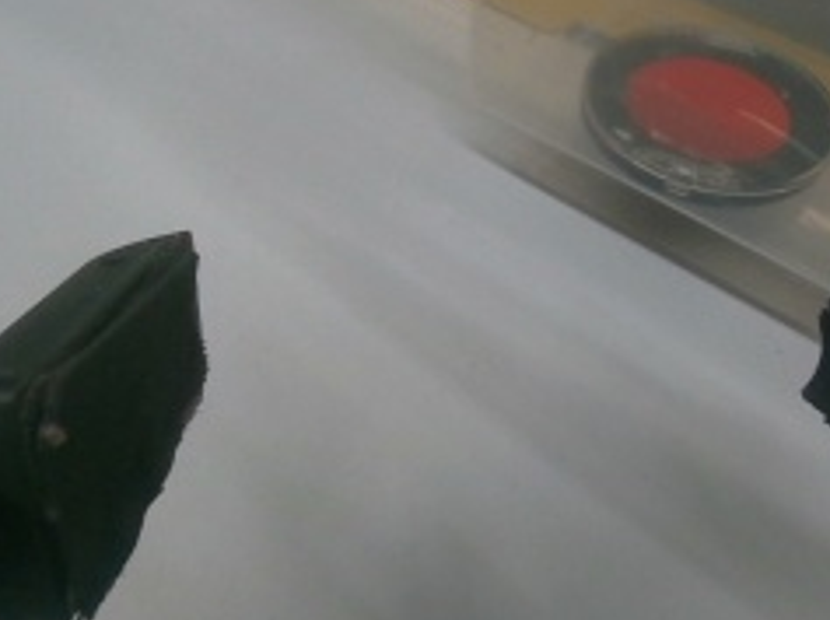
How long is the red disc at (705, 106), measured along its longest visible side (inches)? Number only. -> 1.3
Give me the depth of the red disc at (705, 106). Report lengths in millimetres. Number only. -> 153
